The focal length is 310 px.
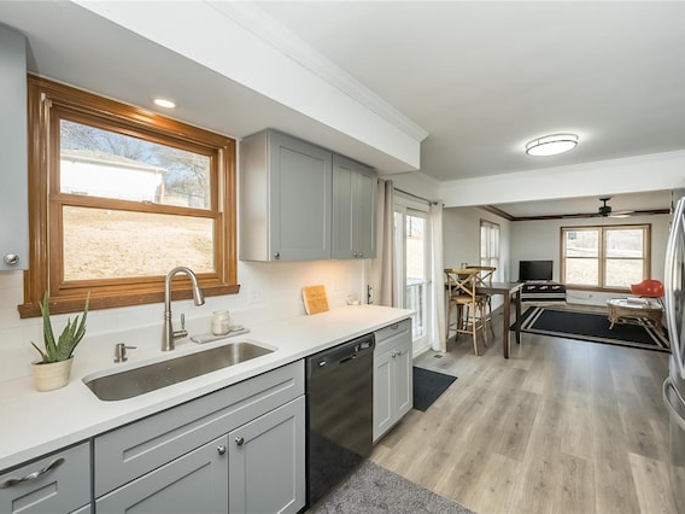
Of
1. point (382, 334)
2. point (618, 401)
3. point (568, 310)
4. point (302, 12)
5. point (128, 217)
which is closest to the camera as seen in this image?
point (302, 12)

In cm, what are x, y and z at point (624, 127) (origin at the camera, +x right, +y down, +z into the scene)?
(235, -108, 250)

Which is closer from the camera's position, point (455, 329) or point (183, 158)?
point (183, 158)

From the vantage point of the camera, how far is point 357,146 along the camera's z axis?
7.14 ft

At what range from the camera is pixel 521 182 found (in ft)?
12.9

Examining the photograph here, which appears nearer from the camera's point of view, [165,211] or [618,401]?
[165,211]

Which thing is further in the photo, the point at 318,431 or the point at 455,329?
the point at 455,329

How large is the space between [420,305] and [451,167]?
193 centimetres

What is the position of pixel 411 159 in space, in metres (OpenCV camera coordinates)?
(0.60, -0.83, 2.63)

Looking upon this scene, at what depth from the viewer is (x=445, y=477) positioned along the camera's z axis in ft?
6.47

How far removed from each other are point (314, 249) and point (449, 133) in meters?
1.65

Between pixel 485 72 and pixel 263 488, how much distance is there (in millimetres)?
2507

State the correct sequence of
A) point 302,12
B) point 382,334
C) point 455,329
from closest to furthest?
point 302,12 → point 382,334 → point 455,329

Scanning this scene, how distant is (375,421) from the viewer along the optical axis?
2.20m

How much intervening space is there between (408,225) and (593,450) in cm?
272

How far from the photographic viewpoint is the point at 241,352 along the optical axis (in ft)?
5.97

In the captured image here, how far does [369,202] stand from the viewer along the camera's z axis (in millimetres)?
2676

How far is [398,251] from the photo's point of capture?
12.2 feet

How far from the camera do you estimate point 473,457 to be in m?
2.15

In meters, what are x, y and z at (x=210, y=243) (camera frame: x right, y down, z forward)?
(-0.86, -0.09, 2.02)

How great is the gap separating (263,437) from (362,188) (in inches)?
74.6

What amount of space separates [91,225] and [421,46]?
190 cm

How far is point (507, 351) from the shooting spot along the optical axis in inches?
159
